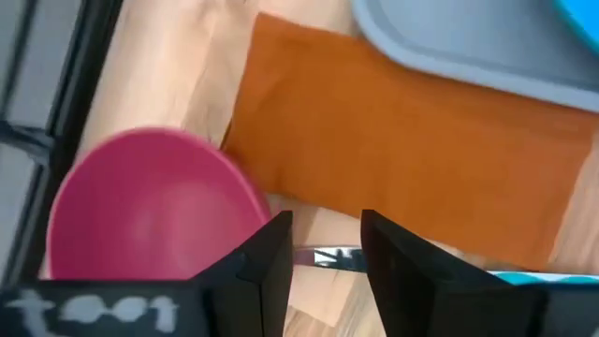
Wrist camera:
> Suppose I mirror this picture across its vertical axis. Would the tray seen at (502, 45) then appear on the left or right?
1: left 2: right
1
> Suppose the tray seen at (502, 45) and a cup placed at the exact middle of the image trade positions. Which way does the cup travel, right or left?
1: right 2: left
1
